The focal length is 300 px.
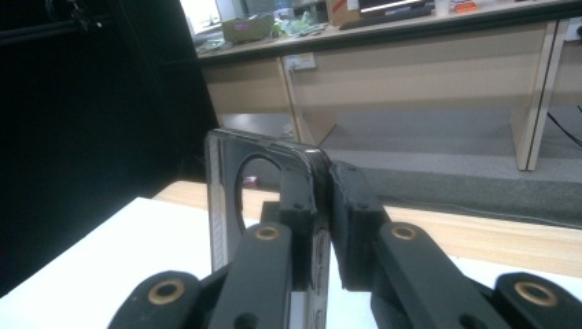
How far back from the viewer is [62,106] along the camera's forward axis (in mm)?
1137

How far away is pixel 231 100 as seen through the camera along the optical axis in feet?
6.45

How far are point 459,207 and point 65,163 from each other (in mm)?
1700

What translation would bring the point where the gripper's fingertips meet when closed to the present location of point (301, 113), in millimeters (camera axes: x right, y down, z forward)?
(54, -318, 1692)

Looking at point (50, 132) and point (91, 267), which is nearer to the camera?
point (91, 267)

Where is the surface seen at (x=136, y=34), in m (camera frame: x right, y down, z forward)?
(-0.676, -0.570, 1.300)

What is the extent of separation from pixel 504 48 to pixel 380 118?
41.88 inches

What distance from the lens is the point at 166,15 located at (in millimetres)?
1250

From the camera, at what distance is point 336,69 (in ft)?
5.11

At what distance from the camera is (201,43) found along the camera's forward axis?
197.4 centimetres

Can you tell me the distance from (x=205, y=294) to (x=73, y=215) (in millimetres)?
1404

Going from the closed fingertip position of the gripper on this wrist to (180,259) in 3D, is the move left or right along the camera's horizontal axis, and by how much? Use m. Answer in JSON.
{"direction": "left", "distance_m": 0.171}

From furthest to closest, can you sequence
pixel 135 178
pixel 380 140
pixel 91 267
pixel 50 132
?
pixel 380 140 > pixel 135 178 > pixel 50 132 > pixel 91 267

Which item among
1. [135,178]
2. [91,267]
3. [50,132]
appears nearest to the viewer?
[91,267]

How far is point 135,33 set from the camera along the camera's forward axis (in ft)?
4.24

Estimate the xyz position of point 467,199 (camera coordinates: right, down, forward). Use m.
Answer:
(0.851, 0.168, 1.431)

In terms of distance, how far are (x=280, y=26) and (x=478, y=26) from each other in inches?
43.86

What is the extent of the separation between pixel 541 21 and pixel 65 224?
193.4cm

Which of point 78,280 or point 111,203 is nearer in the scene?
point 78,280

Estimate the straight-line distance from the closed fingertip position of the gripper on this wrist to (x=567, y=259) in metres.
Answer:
0.38

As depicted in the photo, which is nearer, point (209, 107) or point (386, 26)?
point (386, 26)

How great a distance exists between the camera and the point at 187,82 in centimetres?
138.9

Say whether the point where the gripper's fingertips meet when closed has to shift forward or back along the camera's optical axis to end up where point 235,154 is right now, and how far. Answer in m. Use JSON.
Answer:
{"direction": "forward", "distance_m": 0.047}

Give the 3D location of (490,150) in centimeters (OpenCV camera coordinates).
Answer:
(109.2, -8.0, 162.0)

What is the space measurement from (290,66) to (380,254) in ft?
5.47

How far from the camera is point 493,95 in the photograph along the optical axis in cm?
132.6

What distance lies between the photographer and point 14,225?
100.1 cm
